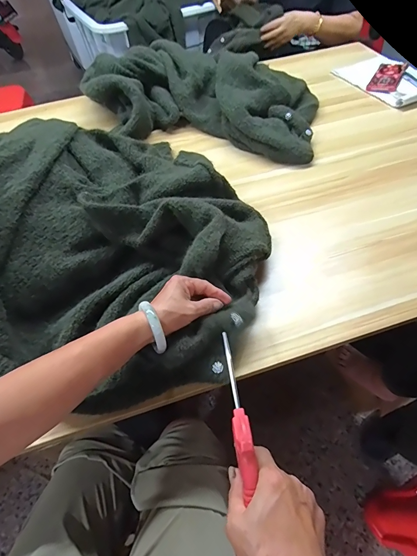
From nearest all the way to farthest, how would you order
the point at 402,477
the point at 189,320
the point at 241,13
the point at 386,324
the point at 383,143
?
the point at 189,320
the point at 386,324
the point at 383,143
the point at 402,477
the point at 241,13

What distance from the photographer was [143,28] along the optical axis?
123.3 centimetres

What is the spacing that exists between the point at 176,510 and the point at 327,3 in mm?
1490

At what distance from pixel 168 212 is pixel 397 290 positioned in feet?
1.251

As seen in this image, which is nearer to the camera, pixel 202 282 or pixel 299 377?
pixel 202 282

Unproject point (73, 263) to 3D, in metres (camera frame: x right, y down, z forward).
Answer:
(-0.213, -0.022, 0.507)

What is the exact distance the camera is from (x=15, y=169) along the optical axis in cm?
51.9

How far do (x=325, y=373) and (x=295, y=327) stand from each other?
0.704m

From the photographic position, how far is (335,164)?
71.9cm

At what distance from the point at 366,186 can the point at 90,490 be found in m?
0.751

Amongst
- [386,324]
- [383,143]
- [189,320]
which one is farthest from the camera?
[383,143]

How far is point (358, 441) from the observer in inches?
39.67

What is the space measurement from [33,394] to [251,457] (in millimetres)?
225

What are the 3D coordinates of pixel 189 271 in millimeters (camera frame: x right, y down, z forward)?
(-28, -10, 483)

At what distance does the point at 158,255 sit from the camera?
1.777 feet

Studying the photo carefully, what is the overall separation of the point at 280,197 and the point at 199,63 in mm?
482

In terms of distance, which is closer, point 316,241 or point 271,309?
point 271,309

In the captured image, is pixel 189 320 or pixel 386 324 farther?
pixel 386 324

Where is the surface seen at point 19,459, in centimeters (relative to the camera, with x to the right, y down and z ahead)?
(-60.8, 58.1, 103.1)

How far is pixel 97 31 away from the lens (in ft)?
4.110

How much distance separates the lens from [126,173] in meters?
0.645

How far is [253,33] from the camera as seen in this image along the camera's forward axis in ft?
3.644

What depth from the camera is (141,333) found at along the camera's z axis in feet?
1.292
